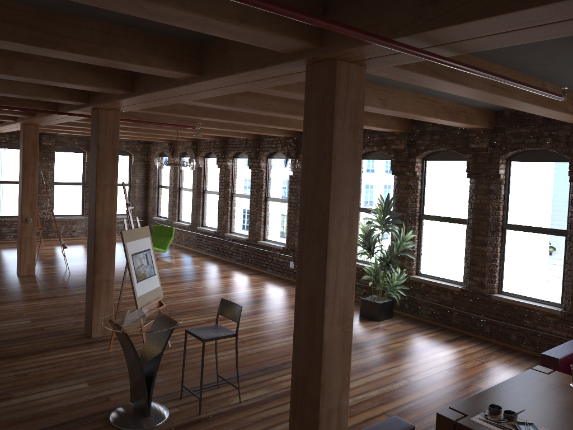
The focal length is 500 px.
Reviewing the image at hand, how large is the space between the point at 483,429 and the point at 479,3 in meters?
2.96

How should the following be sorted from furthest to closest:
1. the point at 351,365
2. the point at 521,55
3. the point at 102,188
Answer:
the point at 102,188 → the point at 351,365 → the point at 521,55

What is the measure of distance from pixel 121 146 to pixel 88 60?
42.3ft

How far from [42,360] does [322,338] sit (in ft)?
13.9

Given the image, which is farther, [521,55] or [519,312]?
[519,312]

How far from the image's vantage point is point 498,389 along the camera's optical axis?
430 centimetres

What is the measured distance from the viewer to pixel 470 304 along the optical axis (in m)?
7.59

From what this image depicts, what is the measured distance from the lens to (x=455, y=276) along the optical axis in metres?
7.98

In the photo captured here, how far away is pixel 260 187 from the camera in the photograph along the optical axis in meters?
11.9

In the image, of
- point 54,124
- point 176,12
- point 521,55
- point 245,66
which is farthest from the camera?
point 54,124

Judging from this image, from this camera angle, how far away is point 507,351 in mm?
6924

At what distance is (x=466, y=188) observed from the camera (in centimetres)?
787

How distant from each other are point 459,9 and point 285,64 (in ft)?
4.34

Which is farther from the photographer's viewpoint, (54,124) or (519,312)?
(54,124)

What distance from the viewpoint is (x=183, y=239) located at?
48.4 ft

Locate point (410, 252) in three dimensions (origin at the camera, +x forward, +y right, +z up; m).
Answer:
(8.50, 2.12, -1.03)

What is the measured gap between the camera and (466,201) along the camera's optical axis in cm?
787

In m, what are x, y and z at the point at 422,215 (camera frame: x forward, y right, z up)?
(8.47, 2.32, -0.41)

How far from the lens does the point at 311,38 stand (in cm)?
299

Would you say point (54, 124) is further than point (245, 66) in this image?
Yes

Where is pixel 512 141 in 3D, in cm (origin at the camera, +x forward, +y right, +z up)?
(707, 323, 71)

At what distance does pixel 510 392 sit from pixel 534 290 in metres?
3.21

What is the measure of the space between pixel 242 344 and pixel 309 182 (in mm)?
4089
